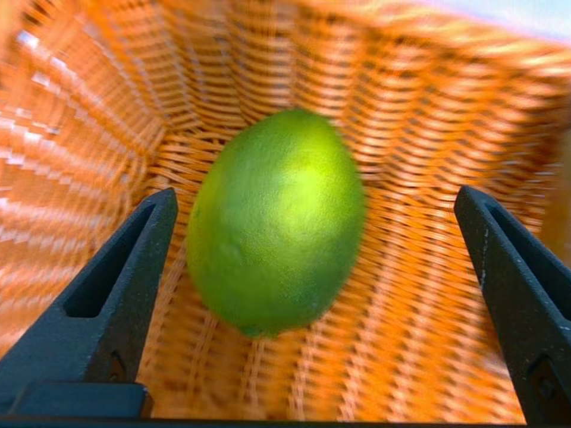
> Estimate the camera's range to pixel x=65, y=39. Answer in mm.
134mm
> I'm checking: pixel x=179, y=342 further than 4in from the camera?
yes
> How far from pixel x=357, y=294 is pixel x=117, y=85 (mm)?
141mm
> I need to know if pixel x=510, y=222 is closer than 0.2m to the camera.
yes
